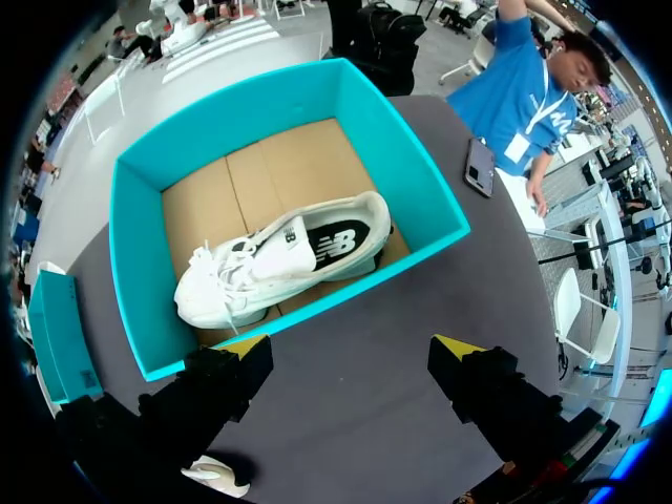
(1) Quick one: depth of the surface at 255,416 in meters?
Solution: 0.253 meters
(2) Distance, the surface at 255,416 to the surface at 506,317 in meters?
Solution: 0.479 meters
(3) For this photo, is the surface at 506,317 or the surface at 352,394 closer to the camera?
Solution: the surface at 352,394
(4) Is it the case that the surface at 202,146 is closer to the camera than the surface at 259,146?
Solution: yep
